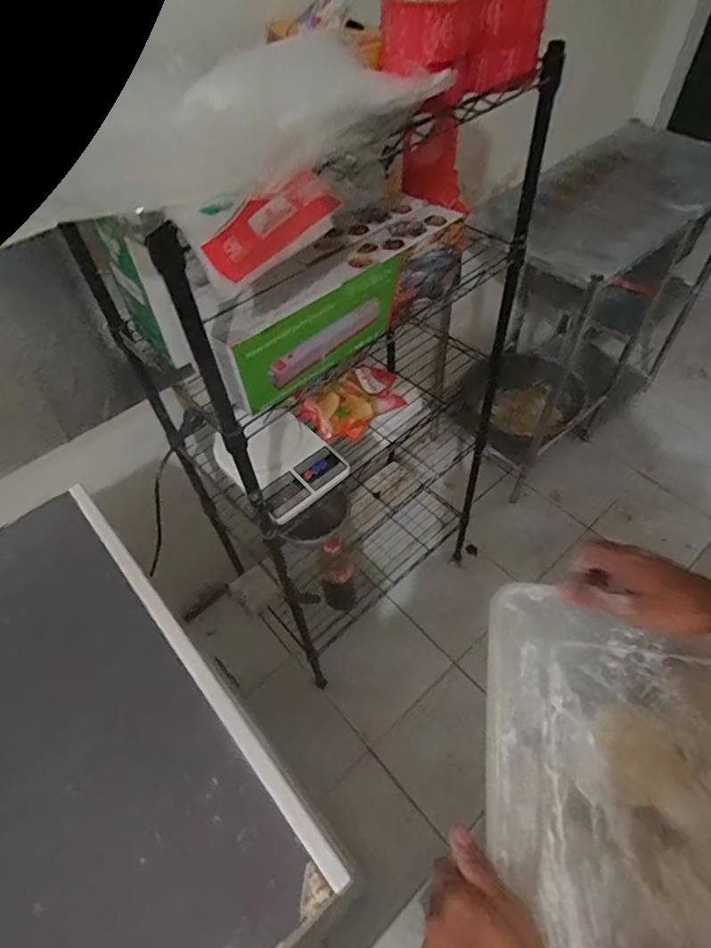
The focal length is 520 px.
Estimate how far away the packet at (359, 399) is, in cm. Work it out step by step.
Opposite edges: (317, 433), (397, 375)
Physical size ≈ 17.2 cm
Size in the image = sqrt((397 - 317)^2 + (433 - 375)^2) = 99 px
Depth = focal length * physical size / size in the image = 520 * 17.2 / 99 = 90.3 cm
